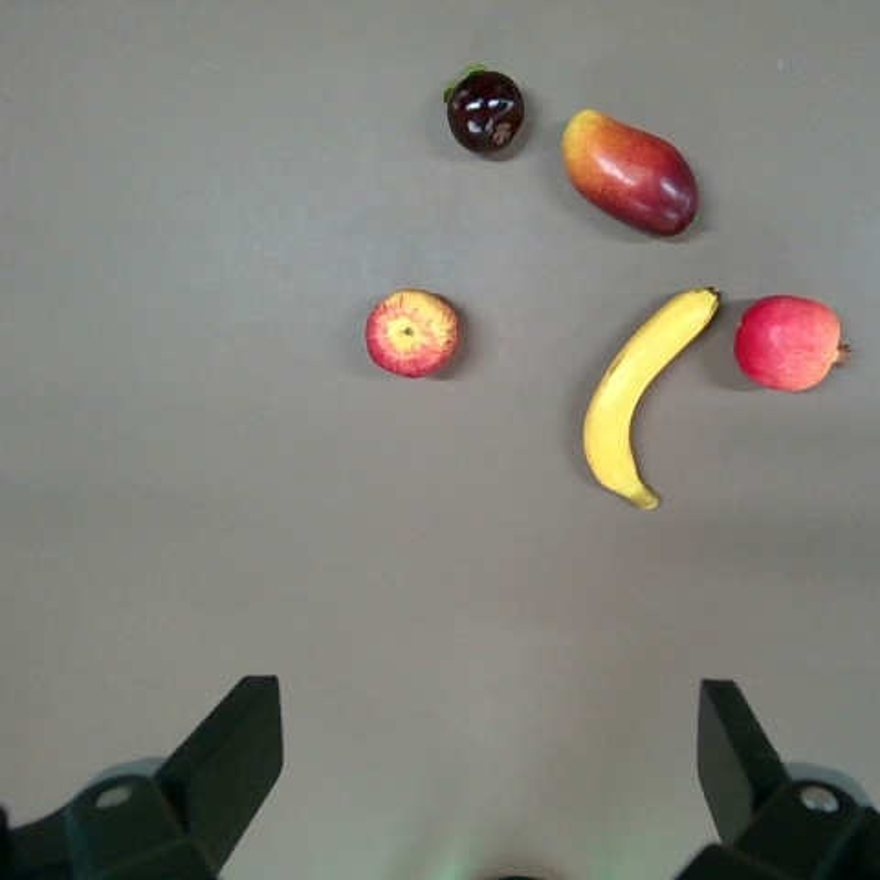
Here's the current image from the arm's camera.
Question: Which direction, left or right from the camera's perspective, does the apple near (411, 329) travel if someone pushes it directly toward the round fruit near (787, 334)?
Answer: right

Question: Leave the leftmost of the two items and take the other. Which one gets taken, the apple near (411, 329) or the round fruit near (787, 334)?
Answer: the round fruit

